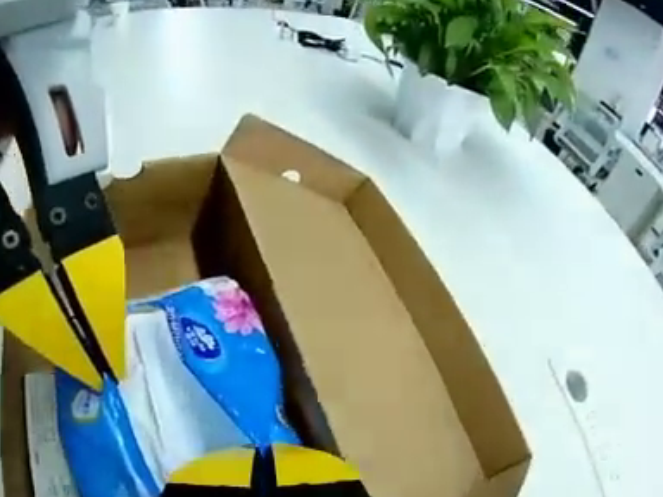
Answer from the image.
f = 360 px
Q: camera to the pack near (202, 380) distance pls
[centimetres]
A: 12.2 cm
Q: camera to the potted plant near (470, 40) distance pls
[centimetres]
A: 38.9 cm
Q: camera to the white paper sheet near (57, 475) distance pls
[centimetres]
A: 11.2 cm
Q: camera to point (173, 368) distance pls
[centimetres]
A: 12.3 cm
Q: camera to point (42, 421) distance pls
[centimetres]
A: 12.6 cm
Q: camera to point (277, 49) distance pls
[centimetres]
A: 83.4 cm
